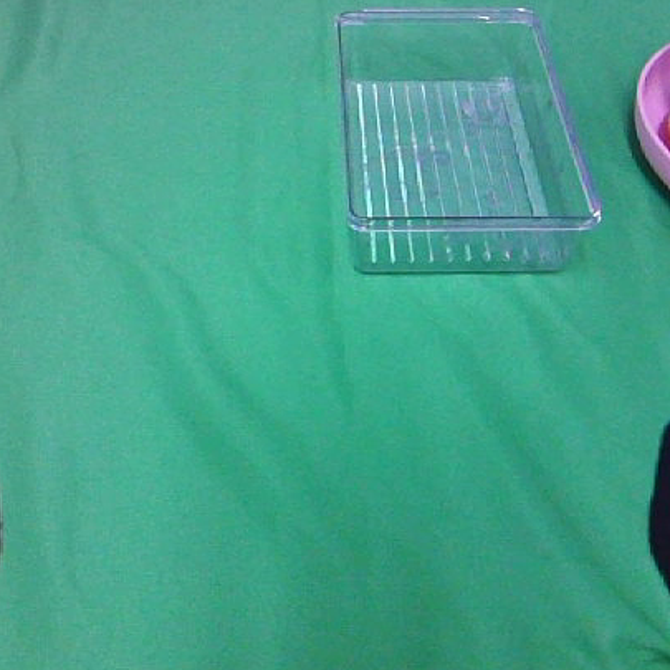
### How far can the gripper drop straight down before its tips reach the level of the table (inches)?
9.5 in

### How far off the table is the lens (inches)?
14.0 in

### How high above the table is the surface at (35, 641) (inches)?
0.0 in

